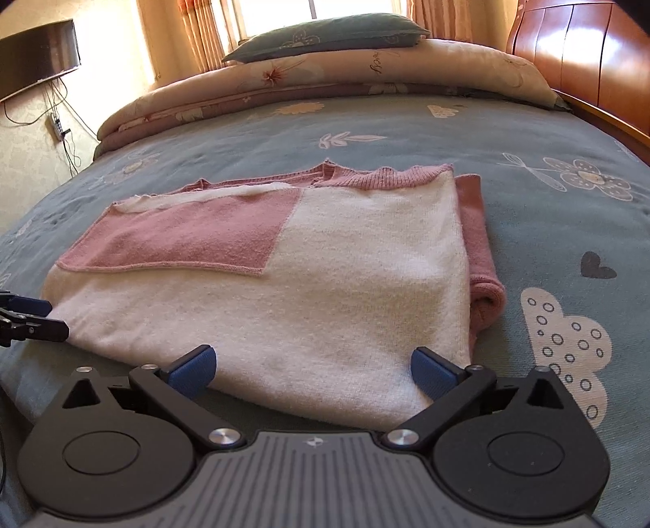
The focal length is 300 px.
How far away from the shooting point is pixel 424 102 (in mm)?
630

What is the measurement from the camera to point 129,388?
0.236 ft

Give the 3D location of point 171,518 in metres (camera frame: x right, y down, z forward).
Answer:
(-0.022, 0.037, 0.032)

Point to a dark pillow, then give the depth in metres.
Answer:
[325,35], 0.735 metres

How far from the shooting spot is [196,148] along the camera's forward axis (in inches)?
23.11

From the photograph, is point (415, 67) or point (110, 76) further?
point (110, 76)

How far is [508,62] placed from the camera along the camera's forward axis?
59.7 cm

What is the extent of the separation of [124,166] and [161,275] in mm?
670

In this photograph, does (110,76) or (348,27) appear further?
(110,76)

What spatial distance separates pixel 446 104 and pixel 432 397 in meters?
0.750

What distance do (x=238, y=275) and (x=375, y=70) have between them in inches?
32.36

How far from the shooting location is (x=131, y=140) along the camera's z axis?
3.434 ft

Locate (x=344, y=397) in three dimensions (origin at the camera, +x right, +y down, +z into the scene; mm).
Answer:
(14, 56, 134)

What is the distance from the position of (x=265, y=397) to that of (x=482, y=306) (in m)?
0.129

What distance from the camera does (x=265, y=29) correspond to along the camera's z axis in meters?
1.911

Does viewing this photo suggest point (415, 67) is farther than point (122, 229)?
Yes

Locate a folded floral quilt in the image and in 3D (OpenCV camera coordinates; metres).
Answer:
(325, 78), at (0.032, -0.606, 0.770)

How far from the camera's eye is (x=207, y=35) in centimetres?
181.8

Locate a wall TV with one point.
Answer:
(37,56)

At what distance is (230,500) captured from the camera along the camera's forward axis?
1.51 inches
